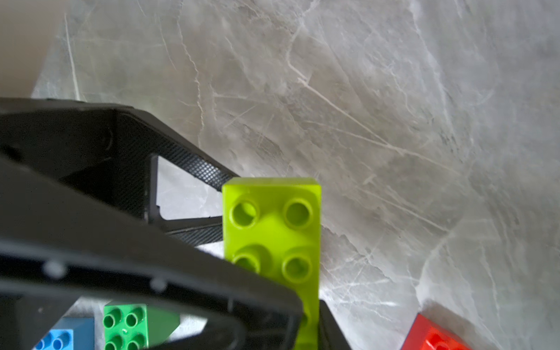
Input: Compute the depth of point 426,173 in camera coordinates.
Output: approximately 179 mm
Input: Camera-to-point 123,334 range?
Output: approximately 152 mm
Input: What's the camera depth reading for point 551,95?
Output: approximately 176 mm
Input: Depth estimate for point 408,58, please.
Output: approximately 187 mm
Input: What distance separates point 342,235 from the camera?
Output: approximately 181 mm
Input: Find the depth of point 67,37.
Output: approximately 218 mm
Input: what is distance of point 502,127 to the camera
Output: approximately 177 mm
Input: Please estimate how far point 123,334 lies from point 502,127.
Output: approximately 295 mm
